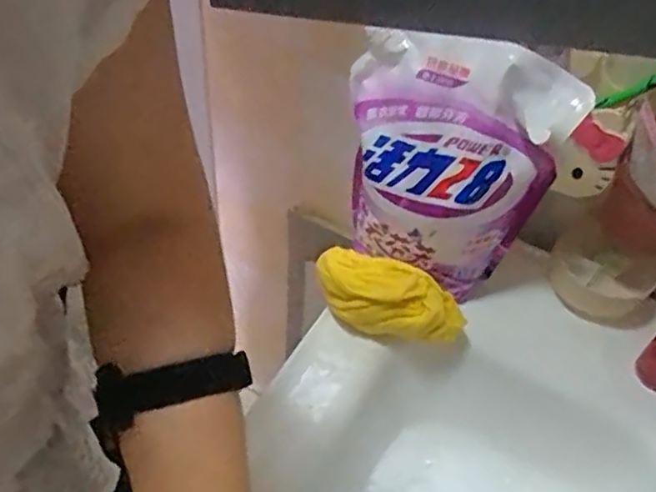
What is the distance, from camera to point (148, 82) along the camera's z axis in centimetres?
32.0

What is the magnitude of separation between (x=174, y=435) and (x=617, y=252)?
51.9cm

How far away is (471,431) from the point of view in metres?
0.646

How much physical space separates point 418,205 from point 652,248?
24.1 cm

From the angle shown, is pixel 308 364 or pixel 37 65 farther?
pixel 308 364

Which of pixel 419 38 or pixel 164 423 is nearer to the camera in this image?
pixel 164 423

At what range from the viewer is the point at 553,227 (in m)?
0.732

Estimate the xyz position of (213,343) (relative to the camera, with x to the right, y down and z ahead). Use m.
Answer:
(-0.063, 0.054, 0.357)

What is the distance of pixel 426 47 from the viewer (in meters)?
0.555

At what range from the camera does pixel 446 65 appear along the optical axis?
0.560 meters

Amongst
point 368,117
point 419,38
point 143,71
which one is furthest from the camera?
point 368,117

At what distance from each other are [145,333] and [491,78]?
37.0 cm

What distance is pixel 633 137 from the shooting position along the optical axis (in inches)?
22.63

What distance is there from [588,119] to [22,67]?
49.4 centimetres

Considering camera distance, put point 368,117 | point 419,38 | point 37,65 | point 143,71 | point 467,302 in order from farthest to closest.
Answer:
point 467,302 > point 368,117 > point 419,38 > point 143,71 > point 37,65

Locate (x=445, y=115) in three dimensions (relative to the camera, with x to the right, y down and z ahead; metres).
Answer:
(0.105, -0.117, 0.577)

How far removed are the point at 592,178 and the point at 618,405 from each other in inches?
8.77

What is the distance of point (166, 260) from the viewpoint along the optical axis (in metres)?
0.347

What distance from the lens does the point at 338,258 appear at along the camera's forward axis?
2.084 ft

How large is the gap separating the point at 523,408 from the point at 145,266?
44.8 cm

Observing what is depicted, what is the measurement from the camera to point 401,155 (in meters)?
0.602

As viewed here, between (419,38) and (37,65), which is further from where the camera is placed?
(419,38)

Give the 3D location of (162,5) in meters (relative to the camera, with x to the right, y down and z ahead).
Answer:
(-0.076, -0.111, 0.301)
